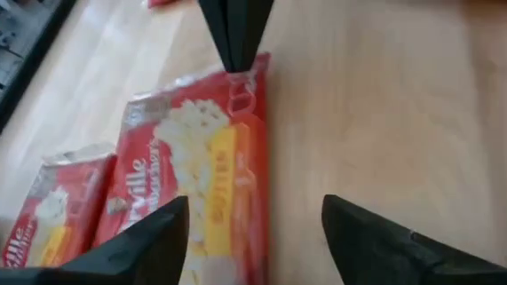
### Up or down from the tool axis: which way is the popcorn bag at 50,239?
Move down.

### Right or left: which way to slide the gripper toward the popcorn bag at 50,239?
Should be left.

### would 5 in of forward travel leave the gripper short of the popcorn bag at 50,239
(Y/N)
N.

